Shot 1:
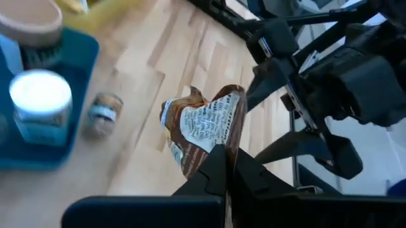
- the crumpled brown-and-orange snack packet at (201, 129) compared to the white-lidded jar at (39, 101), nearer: the crumpled brown-and-orange snack packet
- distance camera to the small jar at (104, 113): 28 cm
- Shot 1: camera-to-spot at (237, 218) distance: 8 cm
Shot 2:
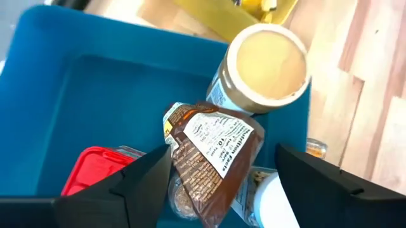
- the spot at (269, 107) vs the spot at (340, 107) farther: the spot at (340, 107)
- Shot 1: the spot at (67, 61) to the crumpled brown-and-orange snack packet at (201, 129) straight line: 29 cm
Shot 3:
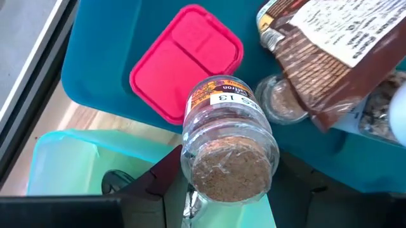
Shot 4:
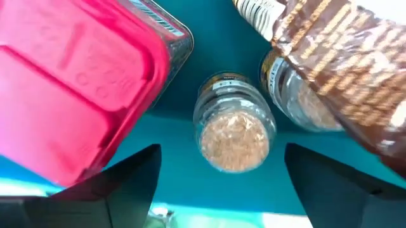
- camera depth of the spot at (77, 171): 7 cm
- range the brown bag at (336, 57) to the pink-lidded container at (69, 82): 8 cm
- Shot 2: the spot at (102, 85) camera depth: 23 cm
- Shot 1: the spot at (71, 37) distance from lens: 28 cm
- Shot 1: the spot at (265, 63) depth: 22 cm
